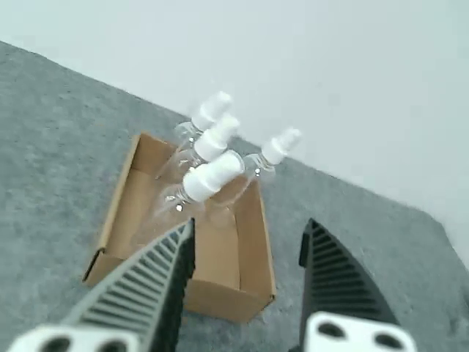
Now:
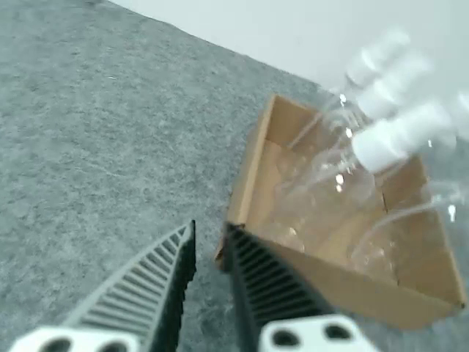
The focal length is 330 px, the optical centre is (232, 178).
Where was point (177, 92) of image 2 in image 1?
[49, 125]
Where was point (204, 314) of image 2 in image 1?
hidden
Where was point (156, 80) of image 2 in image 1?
[26, 113]
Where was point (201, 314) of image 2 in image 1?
hidden
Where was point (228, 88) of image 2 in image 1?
[102, 121]
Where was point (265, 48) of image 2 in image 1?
[142, 79]
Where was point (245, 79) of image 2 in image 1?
[119, 112]
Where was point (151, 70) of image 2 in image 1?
[21, 104]
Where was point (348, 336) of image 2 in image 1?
on the gripper
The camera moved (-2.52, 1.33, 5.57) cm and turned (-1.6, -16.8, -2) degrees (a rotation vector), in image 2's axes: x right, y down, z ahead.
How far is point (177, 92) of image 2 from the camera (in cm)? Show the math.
In image 1: (49, 125)
Lens distortion: small
Without the rotation = (49, 125) rotated by (1.6, 16.8, 2) degrees = (162, 117)
Disparity in y = 117 - 92 = 25 px
Pixels from centre = 117 - 178 = -61 px
Depth = (focal length * move down - pixels from centre * move ahead) / disparity = (330 * 1.33 - (-61) * 5.57) / 25 = (438.9 - (-339.77)) / 25 = 778.67 / 25 = 31.1 cm
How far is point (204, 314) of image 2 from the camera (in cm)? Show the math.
In image 1: hidden, so can't triangulate
Depth ~ 19.6 cm
